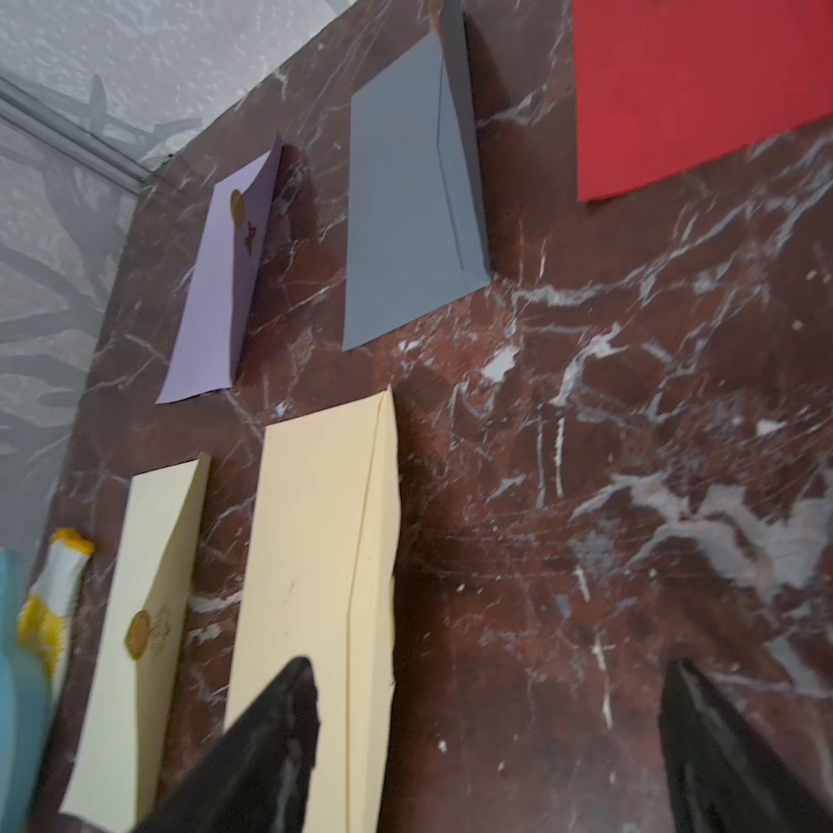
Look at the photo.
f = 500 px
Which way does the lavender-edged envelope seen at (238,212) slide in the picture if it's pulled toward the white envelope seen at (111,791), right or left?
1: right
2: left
2
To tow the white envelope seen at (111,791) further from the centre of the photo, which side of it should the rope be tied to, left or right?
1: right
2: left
2
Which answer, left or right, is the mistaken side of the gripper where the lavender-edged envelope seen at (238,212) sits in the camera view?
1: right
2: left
1
